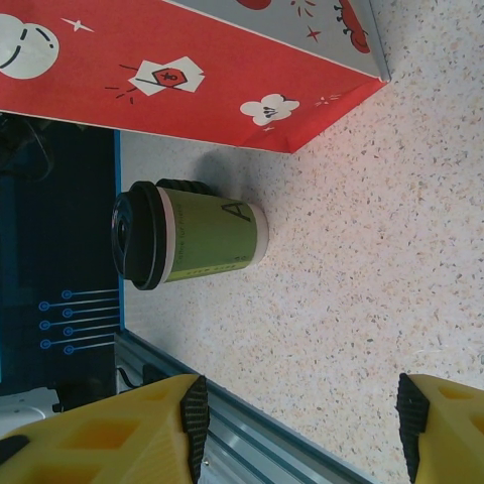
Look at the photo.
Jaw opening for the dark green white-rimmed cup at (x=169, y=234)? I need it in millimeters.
75
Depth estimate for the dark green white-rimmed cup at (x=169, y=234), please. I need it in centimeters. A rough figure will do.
30
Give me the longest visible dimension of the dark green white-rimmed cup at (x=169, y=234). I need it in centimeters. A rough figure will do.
13
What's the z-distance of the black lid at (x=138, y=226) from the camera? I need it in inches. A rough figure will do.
11
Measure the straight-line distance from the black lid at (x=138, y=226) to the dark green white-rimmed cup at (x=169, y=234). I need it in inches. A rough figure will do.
1
